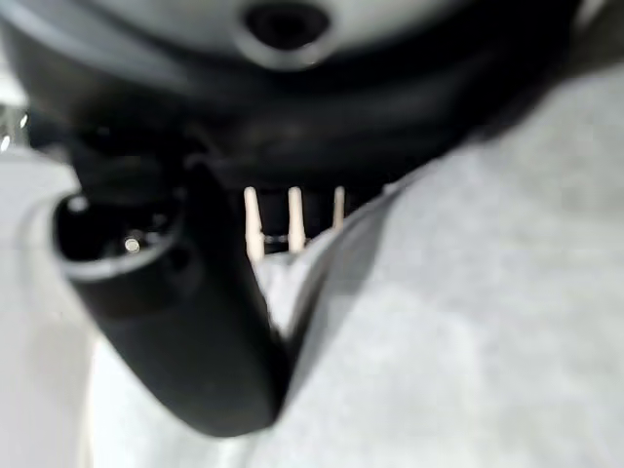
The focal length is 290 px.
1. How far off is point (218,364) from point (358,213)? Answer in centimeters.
Approximately 6.1 cm.
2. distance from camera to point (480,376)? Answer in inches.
Approximately 2.4 in.
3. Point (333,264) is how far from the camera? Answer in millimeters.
Approximately 86 mm.
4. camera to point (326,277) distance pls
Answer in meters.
Approximately 0.088 m.
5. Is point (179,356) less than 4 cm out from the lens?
No.
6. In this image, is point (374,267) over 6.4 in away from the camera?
No.
